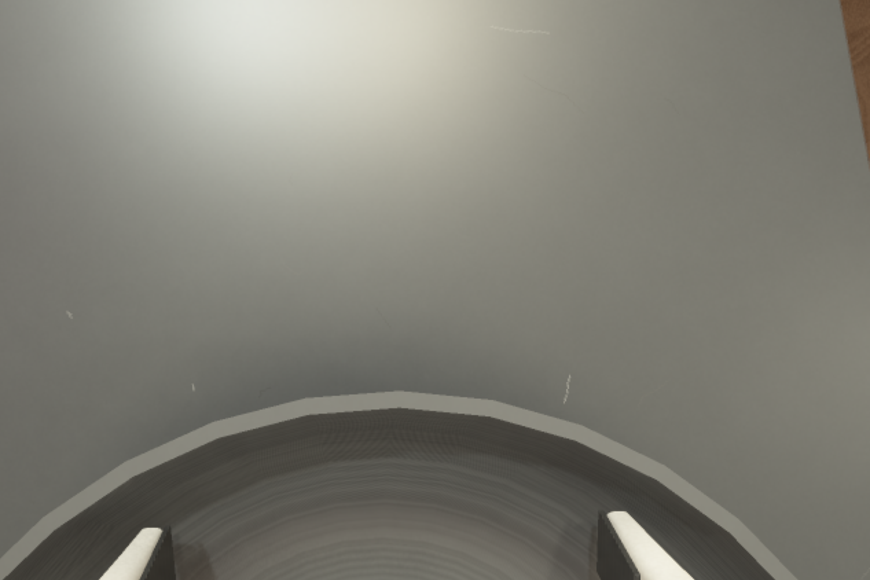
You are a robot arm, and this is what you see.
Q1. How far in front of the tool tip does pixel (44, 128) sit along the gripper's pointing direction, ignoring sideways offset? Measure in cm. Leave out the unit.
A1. 5.3

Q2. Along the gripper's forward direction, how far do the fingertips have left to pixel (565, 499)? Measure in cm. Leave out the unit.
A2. 1.3

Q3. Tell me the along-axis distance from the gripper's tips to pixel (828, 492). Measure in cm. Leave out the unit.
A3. 3.7

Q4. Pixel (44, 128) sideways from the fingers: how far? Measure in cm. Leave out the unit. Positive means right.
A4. -8.4

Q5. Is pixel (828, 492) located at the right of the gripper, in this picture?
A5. yes

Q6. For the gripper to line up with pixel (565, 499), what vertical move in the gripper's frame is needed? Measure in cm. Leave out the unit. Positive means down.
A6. -0.3

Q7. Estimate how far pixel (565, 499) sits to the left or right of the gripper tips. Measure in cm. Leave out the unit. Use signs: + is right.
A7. 4.0

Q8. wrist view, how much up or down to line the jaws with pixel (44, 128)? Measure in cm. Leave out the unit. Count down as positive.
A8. -8.1

